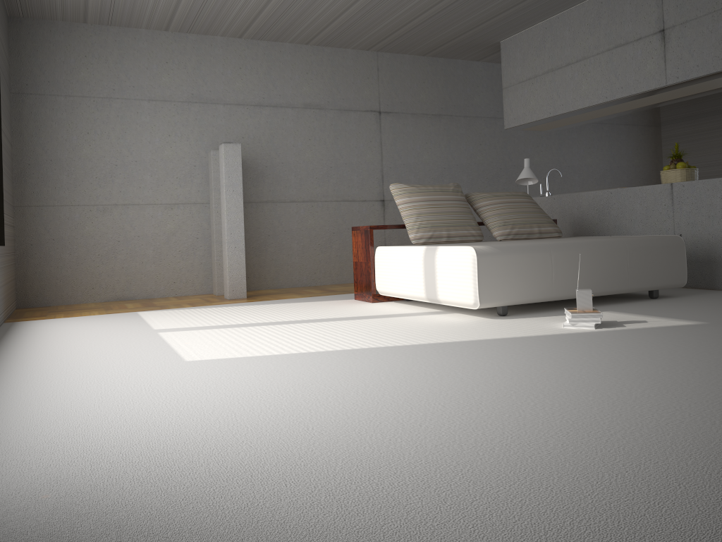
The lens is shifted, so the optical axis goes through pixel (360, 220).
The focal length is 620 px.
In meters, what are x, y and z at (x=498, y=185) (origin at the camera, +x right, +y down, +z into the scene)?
(2.06, -0.54, 9.36)

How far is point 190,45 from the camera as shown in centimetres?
752

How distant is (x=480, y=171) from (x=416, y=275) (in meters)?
4.54

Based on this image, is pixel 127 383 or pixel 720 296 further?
pixel 720 296

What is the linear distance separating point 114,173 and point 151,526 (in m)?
6.29

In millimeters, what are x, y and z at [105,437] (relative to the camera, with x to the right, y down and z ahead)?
(-841, 713, 2051)

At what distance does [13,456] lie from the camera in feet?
6.24

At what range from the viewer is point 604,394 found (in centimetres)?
232

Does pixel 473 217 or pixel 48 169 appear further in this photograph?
pixel 48 169

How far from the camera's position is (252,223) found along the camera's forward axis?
7.75 m

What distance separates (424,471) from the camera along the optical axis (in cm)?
165

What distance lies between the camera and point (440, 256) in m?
4.73

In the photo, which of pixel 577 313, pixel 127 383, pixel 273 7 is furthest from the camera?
pixel 273 7

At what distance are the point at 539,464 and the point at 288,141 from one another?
6.69 meters

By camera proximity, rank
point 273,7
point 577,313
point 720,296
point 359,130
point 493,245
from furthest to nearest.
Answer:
1. point 359,130
2. point 273,7
3. point 720,296
4. point 493,245
5. point 577,313

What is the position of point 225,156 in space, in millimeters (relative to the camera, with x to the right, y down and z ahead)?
(-1455, -694, 6683)

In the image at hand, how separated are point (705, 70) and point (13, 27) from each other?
702 centimetres

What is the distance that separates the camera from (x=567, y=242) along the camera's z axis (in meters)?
4.76

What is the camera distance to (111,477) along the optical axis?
1699mm

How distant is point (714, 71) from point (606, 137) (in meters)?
4.79

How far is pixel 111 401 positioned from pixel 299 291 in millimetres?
4857

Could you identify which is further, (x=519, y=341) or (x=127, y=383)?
(x=519, y=341)

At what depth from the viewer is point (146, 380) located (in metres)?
2.88
